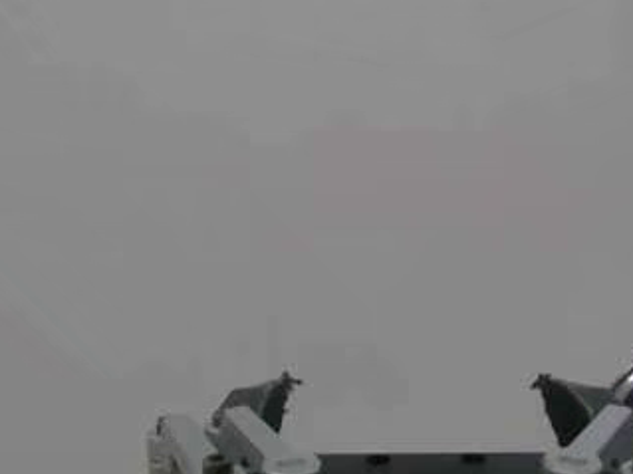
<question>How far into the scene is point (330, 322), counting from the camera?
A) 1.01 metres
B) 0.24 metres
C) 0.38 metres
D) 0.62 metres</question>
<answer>D) 0.62 metres</answer>
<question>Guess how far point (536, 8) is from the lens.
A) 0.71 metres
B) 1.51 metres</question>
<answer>A) 0.71 metres</answer>
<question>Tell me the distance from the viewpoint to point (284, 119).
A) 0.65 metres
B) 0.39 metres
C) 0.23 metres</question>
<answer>A) 0.65 metres</answer>
